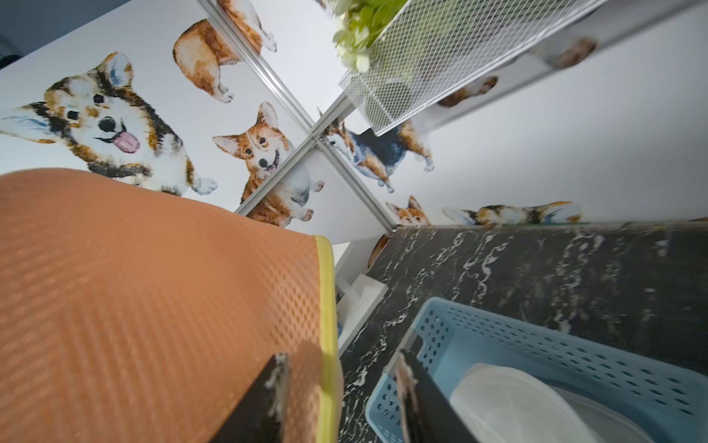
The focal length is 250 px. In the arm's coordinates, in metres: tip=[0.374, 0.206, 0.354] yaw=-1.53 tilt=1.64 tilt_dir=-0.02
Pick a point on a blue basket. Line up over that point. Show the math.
Blue basket: pixel (635, 394)
Where the gripper would land: below the picture
Offset right in the picture: about 0.130 m
Offset up in the picture: about 0.111 m
Picture right, in the arm's axes = (cos(yaw), sin(yaw)) = (cos(-1.53), sin(-1.53)) = (0.041, -0.999)
Picture up, in the arm's axes = (-sin(yaw), cos(yaw)) = (0.999, 0.041)
Move = offset right * picture right + offset up * picture up = 0.130 * (0.041, -0.999) + 0.111 * (0.999, 0.041) = (0.116, -0.125) m
Target = tip + move = (0.374, 0.206) + (0.116, -0.125) = (0.490, 0.081) m
Distance to move = sqrt(0.116^2 + (-0.125)^2) = 0.171 m
Lined up already (within 0.02 m)? 0.171 >= 0.02, so no
